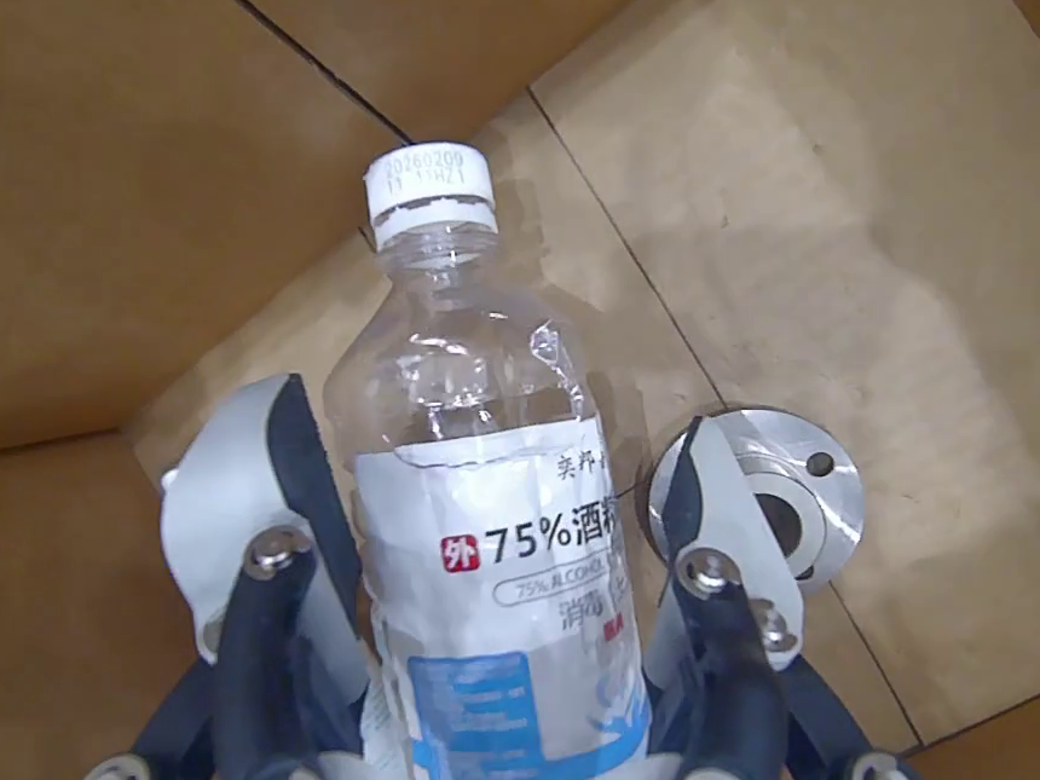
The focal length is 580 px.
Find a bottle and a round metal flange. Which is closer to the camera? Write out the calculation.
Bottle: at (460, 410), depth ≈ 10.8 cm
Round metal flange: at (803, 481), depth ≈ 16.0 cm
Compare the depths: 10.8 < 16.0
Closer: bottle
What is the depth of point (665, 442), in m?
0.176
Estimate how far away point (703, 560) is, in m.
0.096
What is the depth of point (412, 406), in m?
0.109
